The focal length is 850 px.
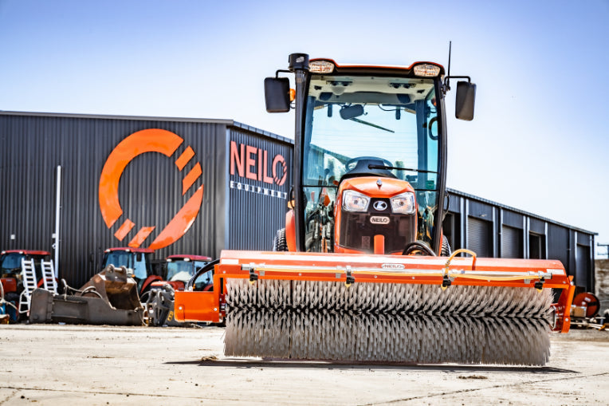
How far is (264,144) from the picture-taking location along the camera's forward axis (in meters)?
25.0

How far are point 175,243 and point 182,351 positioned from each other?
15.6m

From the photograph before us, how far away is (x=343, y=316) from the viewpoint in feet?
18.8

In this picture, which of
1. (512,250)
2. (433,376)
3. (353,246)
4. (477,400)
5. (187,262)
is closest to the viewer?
(477,400)

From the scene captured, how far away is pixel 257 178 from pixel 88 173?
4751 millimetres

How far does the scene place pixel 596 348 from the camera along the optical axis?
32.4 ft

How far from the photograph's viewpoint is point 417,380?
478cm

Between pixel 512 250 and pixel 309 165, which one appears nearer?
pixel 309 165

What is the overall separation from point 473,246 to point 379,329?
31718mm

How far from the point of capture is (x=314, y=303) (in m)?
5.74

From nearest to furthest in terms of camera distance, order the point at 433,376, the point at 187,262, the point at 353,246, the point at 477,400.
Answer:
the point at 477,400, the point at 433,376, the point at 353,246, the point at 187,262

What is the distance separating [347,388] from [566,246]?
45474 millimetres

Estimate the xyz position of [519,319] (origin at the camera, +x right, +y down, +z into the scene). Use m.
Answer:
(1.48, 0.80, 5.85)

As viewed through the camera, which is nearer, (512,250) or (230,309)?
(230,309)

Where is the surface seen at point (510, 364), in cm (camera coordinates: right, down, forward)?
(143, 113, 592)

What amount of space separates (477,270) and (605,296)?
133 ft

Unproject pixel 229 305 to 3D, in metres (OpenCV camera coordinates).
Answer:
(-0.50, 0.69, 5.73)

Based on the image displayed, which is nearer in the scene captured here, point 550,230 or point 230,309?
point 230,309

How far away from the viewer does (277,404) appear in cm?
370

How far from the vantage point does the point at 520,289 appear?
5848mm

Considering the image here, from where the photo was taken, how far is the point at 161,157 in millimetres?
23344

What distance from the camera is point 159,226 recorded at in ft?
75.3

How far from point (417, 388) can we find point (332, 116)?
3.41 meters
